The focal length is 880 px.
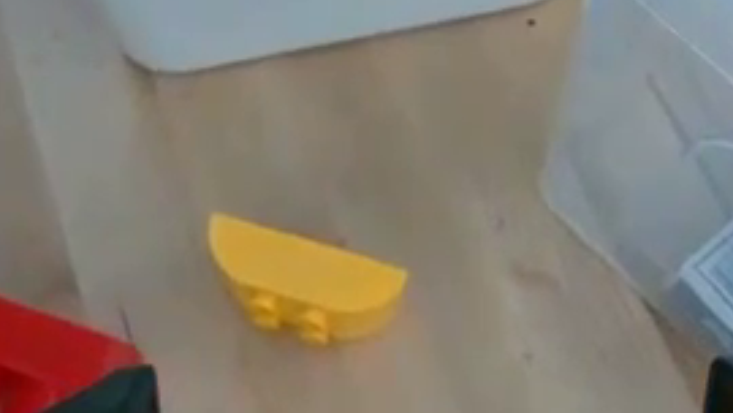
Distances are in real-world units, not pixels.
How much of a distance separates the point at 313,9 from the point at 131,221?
0.10 m

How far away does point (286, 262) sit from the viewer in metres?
0.27

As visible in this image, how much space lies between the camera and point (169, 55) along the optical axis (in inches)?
12.58

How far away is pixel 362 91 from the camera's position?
13.08 inches

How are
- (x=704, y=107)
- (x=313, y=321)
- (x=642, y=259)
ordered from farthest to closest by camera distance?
(x=642, y=259)
(x=313, y=321)
(x=704, y=107)

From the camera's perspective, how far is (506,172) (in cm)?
32.0

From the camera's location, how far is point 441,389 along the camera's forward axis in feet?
0.94

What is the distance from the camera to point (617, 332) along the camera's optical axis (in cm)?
29.5

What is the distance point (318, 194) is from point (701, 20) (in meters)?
0.16

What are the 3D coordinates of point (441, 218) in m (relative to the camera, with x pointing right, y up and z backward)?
(0.026, -0.005, -0.311)

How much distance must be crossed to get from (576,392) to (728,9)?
0.15 m

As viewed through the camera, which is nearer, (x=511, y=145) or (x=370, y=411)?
(x=370, y=411)

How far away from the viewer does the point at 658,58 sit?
22.5cm

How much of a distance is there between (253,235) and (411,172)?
0.07m

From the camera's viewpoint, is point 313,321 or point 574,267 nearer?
point 313,321

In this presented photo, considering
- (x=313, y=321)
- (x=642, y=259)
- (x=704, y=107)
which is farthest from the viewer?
(x=642, y=259)

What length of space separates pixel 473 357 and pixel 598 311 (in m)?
0.05

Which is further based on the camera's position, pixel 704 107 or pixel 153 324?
pixel 153 324

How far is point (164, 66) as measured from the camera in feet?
1.07

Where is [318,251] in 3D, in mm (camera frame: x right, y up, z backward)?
(-14, -14, -272)

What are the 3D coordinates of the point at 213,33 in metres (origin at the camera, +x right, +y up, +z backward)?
(-0.053, 0.059, -0.311)

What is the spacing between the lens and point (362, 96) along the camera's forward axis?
331mm
